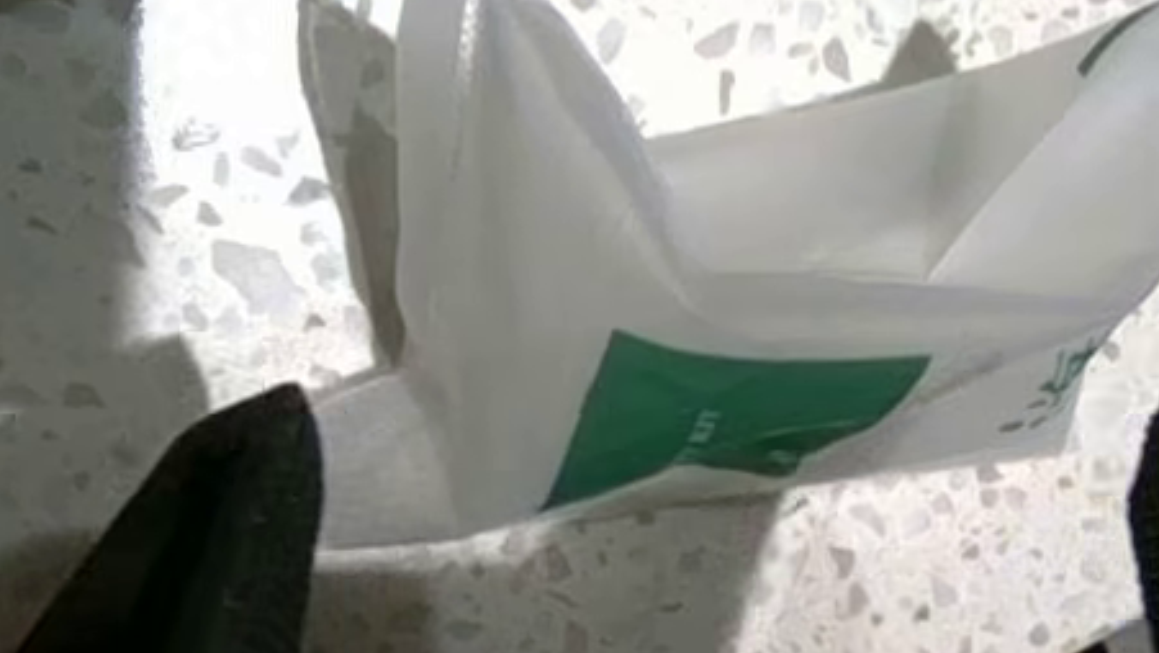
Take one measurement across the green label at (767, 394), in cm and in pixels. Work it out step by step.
True span ≈ 2.9 cm
Endpoints: (575, 421), (922, 374)
Span in pixels = √((922 - 575)² + (421 - 374)²) = 350 px
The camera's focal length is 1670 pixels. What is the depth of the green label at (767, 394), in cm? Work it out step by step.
Distance from the camera = focal length · true span / span in pixels = 1670 · 2.9 / 350 = 13.8 cm
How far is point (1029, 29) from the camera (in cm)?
18.0
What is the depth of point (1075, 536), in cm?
19.8
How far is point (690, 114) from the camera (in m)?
0.170
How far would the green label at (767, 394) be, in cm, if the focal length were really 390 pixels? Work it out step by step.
Distance from the camera = focal length · true span / span in pixels = 390 · 2.9 / 350 = 3.2 cm
